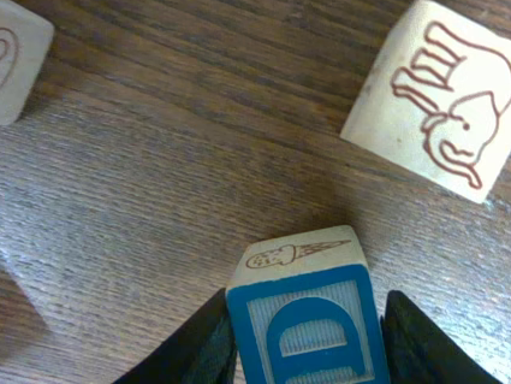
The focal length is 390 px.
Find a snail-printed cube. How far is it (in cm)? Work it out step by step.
Position in the image: (301, 295)
Opposite edges: (233, 329), (373, 302)
Apparent size = sqrt((373 - 233)**2 + (329 - 302)**2) = 143 px
Actual size ~ 3.0 cm
Distance = focal length * actual size / apparent size = 390 * 3.0 / 143 = 8.2 cm
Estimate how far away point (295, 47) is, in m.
0.104
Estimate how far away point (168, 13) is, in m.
0.103
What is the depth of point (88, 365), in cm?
11.3
